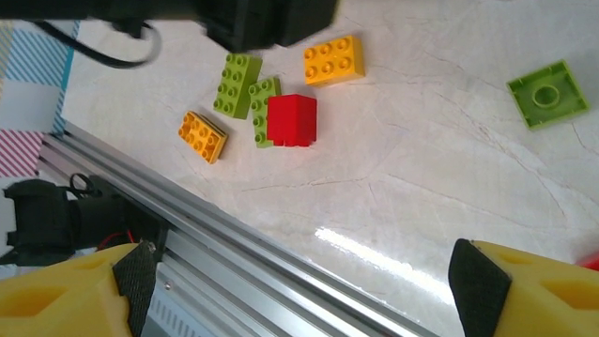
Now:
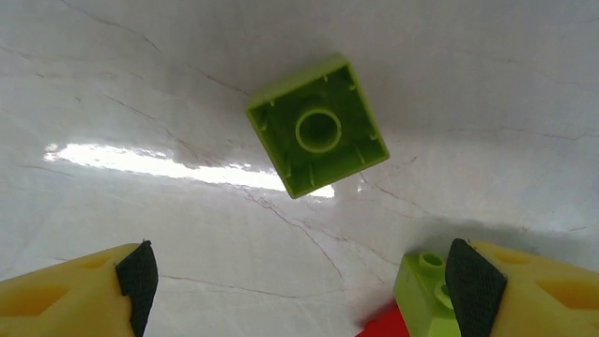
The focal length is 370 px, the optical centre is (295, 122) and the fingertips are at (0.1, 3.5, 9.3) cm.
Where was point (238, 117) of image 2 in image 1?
[500, 104]
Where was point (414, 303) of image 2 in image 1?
out of view
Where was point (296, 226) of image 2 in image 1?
[531, 172]
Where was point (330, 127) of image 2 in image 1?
[553, 95]
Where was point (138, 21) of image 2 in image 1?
[457, 59]
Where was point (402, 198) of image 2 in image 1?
out of view
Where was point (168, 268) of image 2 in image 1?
[446, 189]
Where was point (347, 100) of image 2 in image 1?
[563, 80]
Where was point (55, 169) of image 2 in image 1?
[402, 126]
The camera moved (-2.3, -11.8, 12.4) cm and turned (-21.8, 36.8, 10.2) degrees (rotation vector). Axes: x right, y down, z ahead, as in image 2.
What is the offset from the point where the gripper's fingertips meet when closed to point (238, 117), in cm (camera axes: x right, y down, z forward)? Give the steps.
Match in image 1: (500, 104)
Lens distortion: small
With the camera's turn undone = (500, 104) rotated by (21.8, -36.8, -10.2) degrees = (230, -55)
Disparity in y = -55 - 117 = -172 px
Pixels from centre = -55 - 122 = -177 px
Depth = (focal length * move down - pixels from centre * move ahead) / disparity = (370 * (-11.8) - (-177) * 12.4) / (-172) = (-4366 - (-2194.8)) / (-172) = -2171.2 / (-172) = 12.6 cm
Right of the camera = (x - centre x) * depth / focal length = (238 - 295) * 12.6 / 370 = -1.9 cm
Down from the camera = (y - centre y) * depth / focal length = (117 - 122) * 12.6 / 370 = -0.2 cm
From the fingertips = (right, down, depth) - fingertips = (-1.9, -0.2, 12.6) - (0.1, 3.5, 9.3) = (-2.0, -3.7, 3.3) cm
Between the fingers? no
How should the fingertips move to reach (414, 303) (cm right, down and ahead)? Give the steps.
Match in image 1: out of view, so can't triangulate
Depth by eye ≈ 13.0 cm
Right of the camera = (x - centre x) * depth / focal length = (414 - 295) * 13.0 / 370 = 4.2 cm
Down from the camera = (y - centre y) * depth / focal length = (303 - 122) * 13.0 / 370 = 6.4 cm
From the fingertips = (right, down, depth) - fingertips = (4.2, 6.4, 13.0) - (0.1, 3.5, 9.3) = (4.1, 2.9, 3.7) cm
Between the fingers? no
